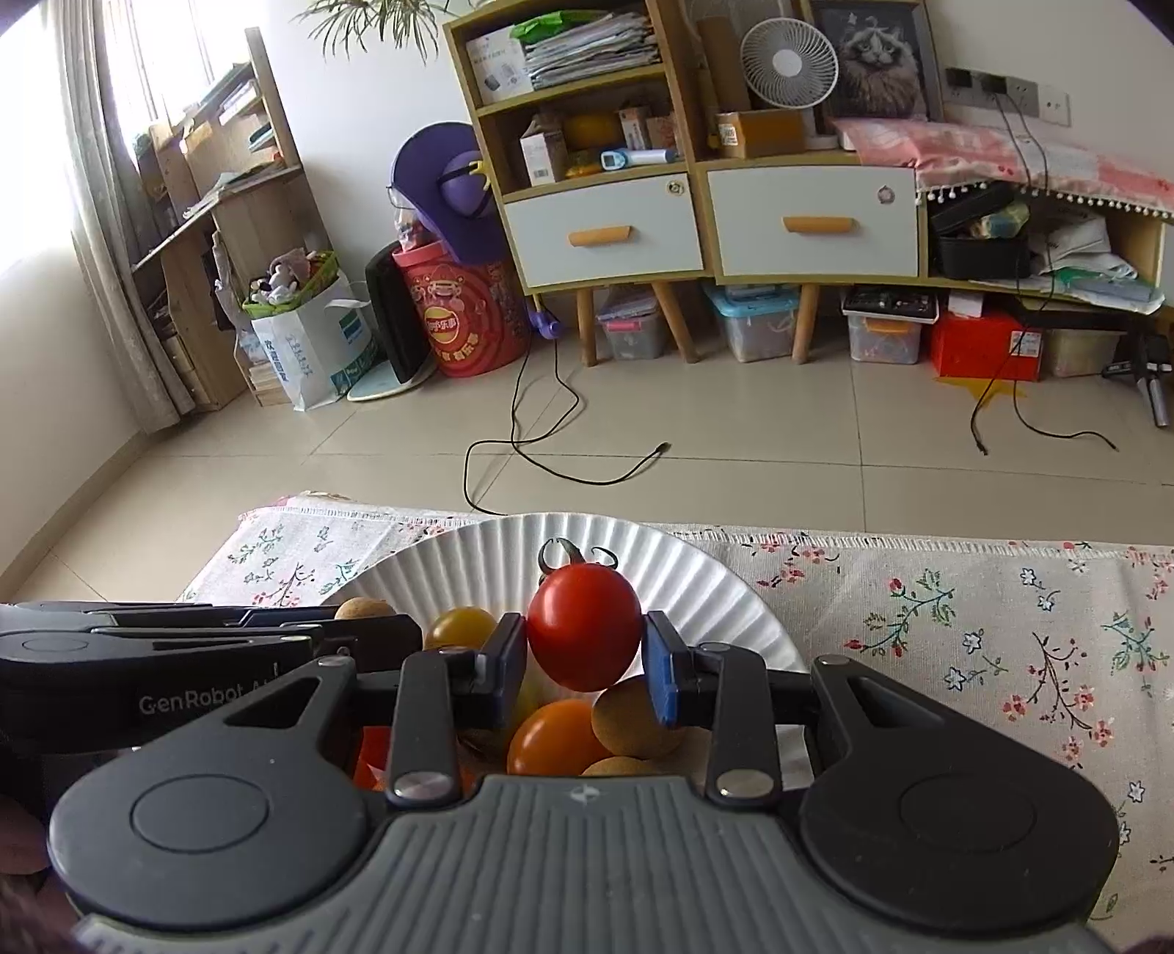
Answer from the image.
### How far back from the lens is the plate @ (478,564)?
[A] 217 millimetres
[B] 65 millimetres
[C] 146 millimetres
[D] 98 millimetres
[A] 217 millimetres

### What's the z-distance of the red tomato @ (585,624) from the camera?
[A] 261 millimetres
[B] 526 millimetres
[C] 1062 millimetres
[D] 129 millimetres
[D] 129 millimetres

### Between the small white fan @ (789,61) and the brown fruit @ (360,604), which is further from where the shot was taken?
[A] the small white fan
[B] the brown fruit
[A] the small white fan

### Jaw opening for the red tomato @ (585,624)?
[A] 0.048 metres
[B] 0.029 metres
[B] 0.029 metres

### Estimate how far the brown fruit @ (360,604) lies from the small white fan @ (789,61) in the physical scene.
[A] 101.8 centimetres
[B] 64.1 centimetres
[A] 101.8 centimetres

